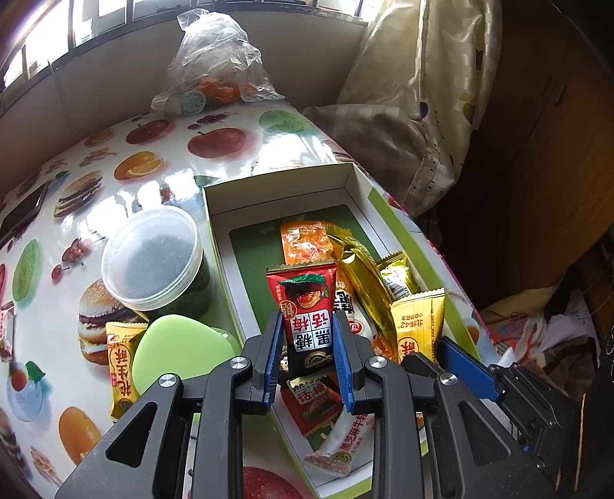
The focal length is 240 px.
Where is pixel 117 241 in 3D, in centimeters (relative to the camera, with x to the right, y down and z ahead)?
(-11.9, -1.1, 11.5)

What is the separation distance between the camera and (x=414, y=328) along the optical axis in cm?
12.8

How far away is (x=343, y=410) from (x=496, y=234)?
0.83 metres

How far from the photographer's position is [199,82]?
288 millimetres

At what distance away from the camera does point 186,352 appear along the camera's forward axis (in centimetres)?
8.9

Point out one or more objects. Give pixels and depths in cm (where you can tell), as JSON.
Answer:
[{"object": "red plum-candy packet", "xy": [307, 307], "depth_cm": 12.0}, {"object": "open box", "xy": [219, 215], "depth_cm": 20.2}, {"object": "clear-lidded jar", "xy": [154, 257]}, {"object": "yellow peanut-candy packet", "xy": [123, 365], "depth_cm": 11.0}, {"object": "green lid", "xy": [180, 353], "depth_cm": 8.8}]

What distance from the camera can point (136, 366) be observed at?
0.08 metres

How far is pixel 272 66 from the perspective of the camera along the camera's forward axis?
1.377ft

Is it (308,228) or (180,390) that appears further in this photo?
(308,228)

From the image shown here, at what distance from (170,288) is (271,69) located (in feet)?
1.84

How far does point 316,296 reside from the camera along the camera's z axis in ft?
0.40

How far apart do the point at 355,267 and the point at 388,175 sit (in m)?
0.43

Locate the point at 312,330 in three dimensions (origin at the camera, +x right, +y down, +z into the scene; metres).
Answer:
(0.003, 0.037, 0.117)

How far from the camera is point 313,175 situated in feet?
0.71

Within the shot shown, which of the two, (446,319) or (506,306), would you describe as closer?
(446,319)

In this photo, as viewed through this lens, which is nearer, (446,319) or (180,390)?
(180,390)

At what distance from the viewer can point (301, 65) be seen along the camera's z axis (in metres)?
0.44

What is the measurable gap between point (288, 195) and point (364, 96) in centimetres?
50.1
